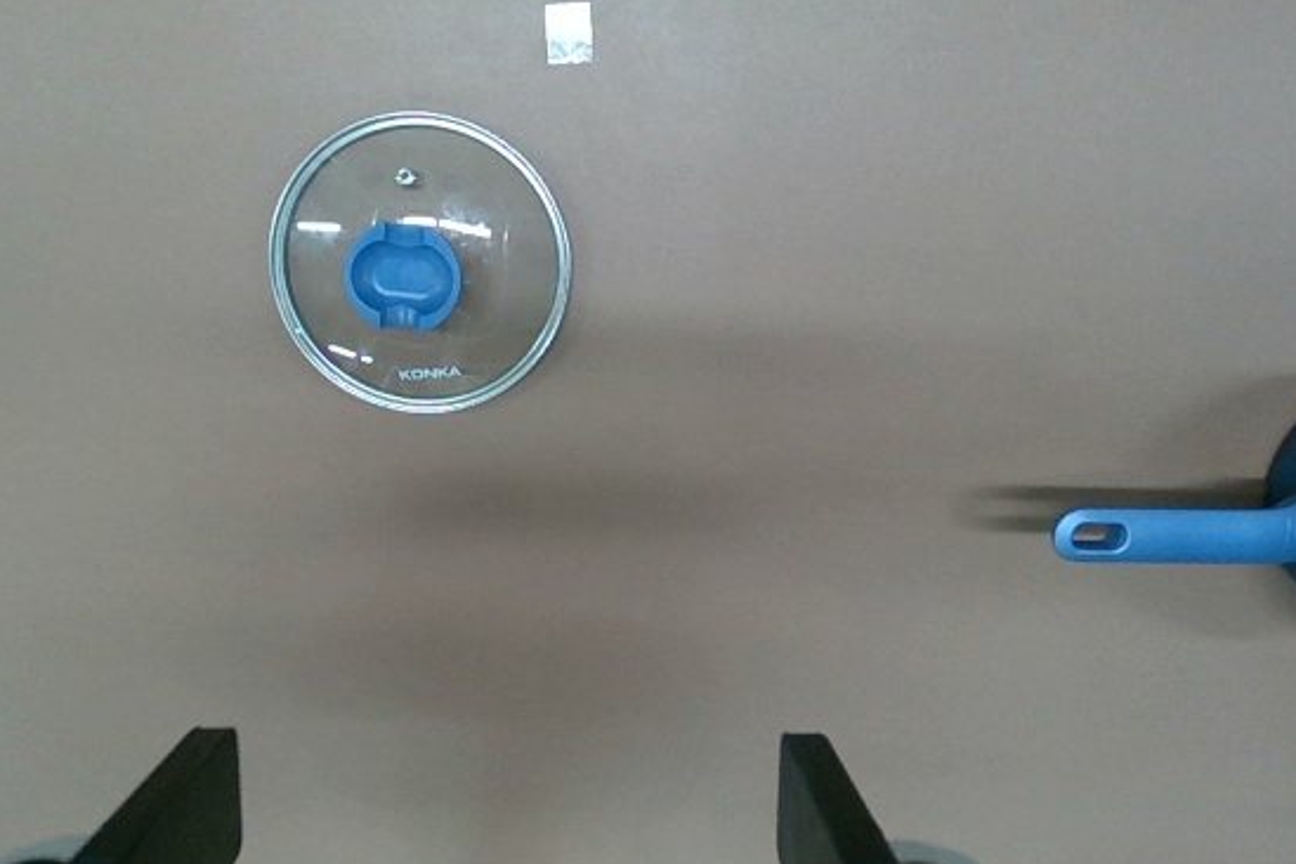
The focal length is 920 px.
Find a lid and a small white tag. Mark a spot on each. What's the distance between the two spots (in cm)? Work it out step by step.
Lid: pixel (419, 241), depth: about 48.7 cm
Small white tag: pixel (567, 22), depth: about 49.3 cm
Difference across the image: about 14.4 cm
Depth difference = 49.3 - 48.7 = 0.6 cm
Distance = sqrt(difference across the image^2 + depth difference^2) = sqrt(14.4^2 + 0.6^2) = 14.4 cm
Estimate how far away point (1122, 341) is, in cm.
53.4
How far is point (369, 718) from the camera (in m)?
0.607
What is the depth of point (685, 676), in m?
0.596
